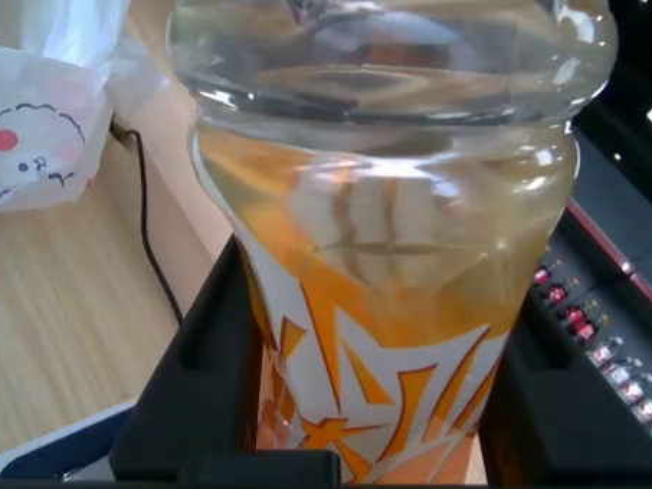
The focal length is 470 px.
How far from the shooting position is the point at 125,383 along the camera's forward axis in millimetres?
228

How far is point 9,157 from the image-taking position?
9.16 inches

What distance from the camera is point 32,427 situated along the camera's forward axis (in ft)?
0.56

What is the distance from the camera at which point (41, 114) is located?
0.24 metres

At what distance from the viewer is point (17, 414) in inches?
6.69
